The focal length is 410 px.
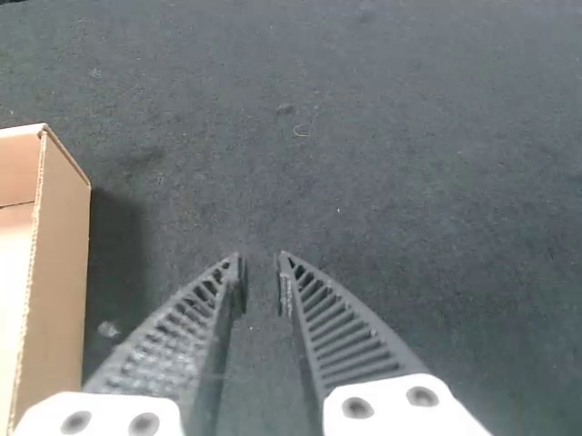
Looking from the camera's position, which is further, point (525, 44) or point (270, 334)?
point (525, 44)

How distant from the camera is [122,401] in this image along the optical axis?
0.254 ft

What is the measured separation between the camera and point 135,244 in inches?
8.63

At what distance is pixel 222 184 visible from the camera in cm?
23.6

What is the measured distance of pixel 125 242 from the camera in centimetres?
22.0

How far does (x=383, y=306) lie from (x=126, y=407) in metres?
0.141

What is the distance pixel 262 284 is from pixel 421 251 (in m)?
0.081

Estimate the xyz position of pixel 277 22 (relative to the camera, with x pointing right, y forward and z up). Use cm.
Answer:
(-0.6, 31.0, 14.3)

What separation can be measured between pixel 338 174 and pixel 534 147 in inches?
4.42

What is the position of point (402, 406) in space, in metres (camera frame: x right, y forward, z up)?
(0.022, 0.077, -0.036)

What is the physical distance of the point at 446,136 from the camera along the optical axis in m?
0.244

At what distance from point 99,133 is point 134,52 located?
77 mm

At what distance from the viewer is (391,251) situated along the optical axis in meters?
0.208

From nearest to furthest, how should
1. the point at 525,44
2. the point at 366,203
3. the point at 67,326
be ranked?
the point at 67,326 → the point at 366,203 → the point at 525,44

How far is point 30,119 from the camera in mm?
272

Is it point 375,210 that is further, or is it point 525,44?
point 525,44

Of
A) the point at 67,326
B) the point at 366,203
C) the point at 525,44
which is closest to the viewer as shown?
the point at 67,326

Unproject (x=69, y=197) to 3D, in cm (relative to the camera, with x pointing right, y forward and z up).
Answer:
(-10.8, 20.6, 0.7)

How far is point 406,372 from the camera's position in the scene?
0.087 metres

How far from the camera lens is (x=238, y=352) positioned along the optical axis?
185 mm

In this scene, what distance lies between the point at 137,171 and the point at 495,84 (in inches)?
9.03

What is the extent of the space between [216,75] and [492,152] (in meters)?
0.182

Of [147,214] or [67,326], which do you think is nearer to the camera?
[67,326]
